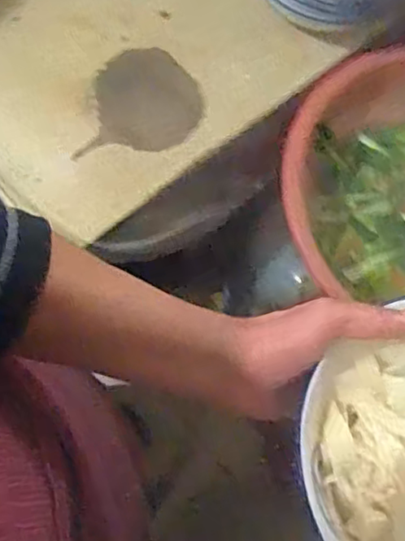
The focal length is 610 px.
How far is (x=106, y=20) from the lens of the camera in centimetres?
73.6

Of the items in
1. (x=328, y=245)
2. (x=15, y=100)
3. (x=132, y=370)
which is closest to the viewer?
(x=132, y=370)

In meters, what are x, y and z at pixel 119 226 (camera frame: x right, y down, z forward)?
(-0.092, -0.049, 0.668)

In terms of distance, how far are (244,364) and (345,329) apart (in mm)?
69

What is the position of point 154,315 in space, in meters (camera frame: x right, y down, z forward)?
(-0.032, 0.028, 0.406)

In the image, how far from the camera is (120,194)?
2.228 feet

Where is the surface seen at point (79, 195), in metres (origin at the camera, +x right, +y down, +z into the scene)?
(-0.140, -0.085, 0.677)

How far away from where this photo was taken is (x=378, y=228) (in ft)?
2.74

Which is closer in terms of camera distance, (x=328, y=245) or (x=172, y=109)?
(x=172, y=109)

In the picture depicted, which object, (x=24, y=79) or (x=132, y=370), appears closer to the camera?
(x=132, y=370)

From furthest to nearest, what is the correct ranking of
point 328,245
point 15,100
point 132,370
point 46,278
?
point 328,245
point 15,100
point 132,370
point 46,278

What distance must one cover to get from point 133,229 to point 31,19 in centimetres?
31.1

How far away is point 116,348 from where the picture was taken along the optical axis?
1.328ft

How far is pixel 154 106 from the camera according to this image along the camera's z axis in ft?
2.35

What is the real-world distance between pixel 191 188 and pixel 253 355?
1.002 ft

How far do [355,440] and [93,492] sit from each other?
1.009 feet

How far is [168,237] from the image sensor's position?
680 mm

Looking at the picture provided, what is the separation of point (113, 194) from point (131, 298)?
0.980 feet

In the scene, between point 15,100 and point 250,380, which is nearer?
point 250,380

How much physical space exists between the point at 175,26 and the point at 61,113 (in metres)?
0.19

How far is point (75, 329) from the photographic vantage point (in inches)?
15.48

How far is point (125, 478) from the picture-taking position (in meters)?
0.64

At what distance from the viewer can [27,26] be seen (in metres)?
0.72
